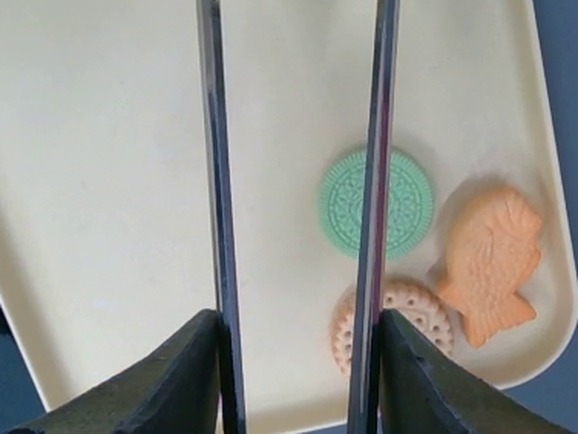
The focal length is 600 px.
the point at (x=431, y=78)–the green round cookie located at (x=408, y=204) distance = 4.7cm
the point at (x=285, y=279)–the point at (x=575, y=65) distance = 13.6cm
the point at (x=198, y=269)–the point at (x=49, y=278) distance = 6.3cm
